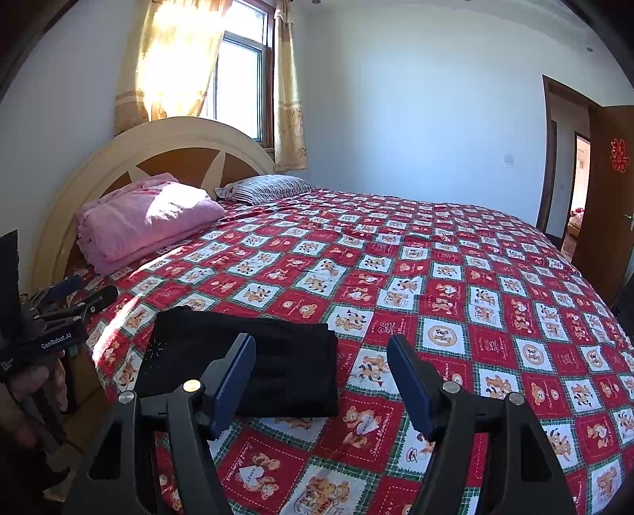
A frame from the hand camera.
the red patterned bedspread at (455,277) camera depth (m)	0.52
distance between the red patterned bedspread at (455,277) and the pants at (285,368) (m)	0.45
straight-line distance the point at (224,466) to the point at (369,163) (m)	2.47
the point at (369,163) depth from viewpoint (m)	2.21
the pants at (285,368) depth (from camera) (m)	0.29
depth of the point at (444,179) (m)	1.97
